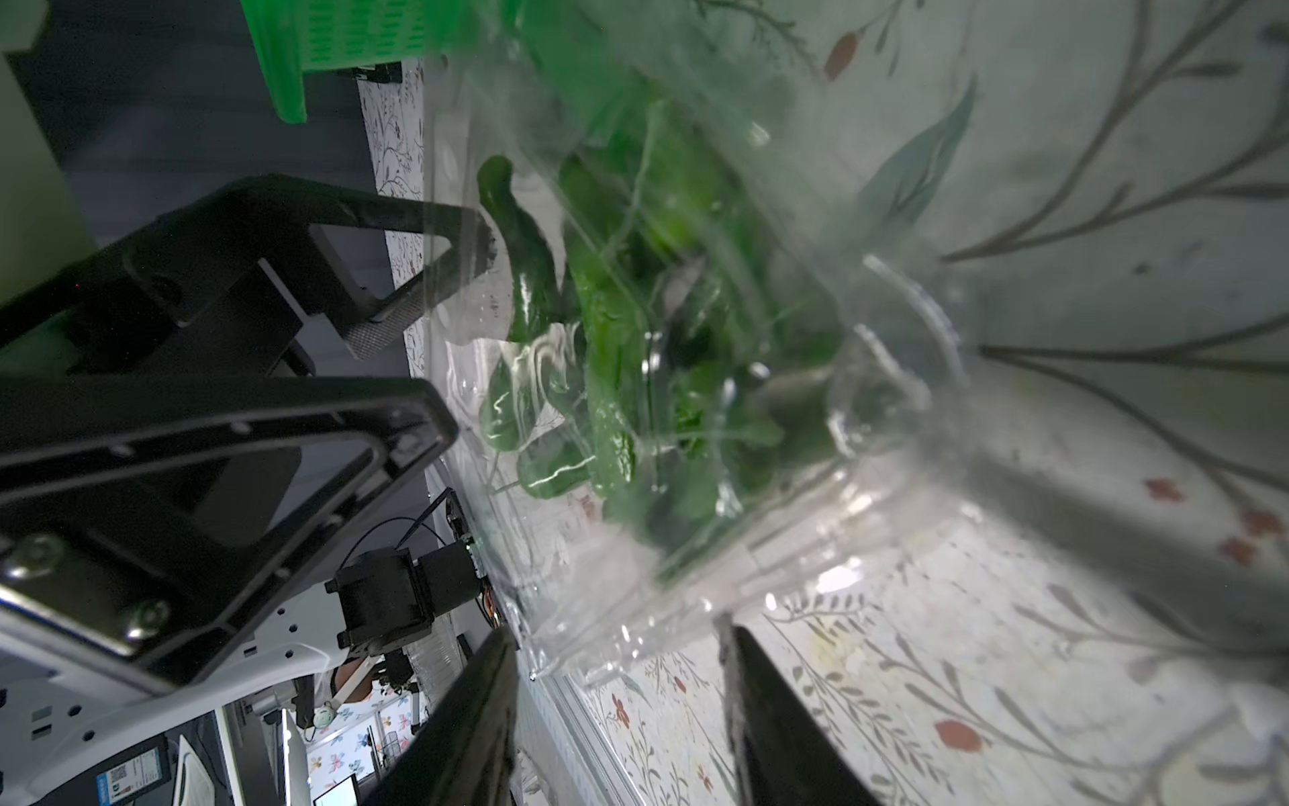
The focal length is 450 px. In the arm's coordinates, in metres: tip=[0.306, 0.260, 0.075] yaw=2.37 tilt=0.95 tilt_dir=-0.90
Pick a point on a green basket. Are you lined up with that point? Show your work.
Green basket: pixel (306, 35)
Where the gripper would land, going straight down: (817, 529)
Error right in the image ≈ -0.164 m
Error up in the image ≈ 0.136 m
Image right, in the arm's axes = (cos(yaw), sin(yaw)) = (cos(2.37), sin(2.37)) = (-0.717, 0.697)
Image up, in the arm's axes = (-sin(yaw), cos(yaw)) = (-0.697, -0.717)
Move = error right · image right + error up · image up = -0.164 · (-0.717, 0.697) + 0.136 · (-0.697, -0.717) = (0.023, -0.212) m
Goal = tip + move = (0.306, 0.260) + (0.023, -0.212) = (0.329, 0.048) m
Length of the move = √(0.023² + (-0.212)²) = 0.213 m
Lined up (within 0.02 m)? 0.213 ≥ 0.02, so no
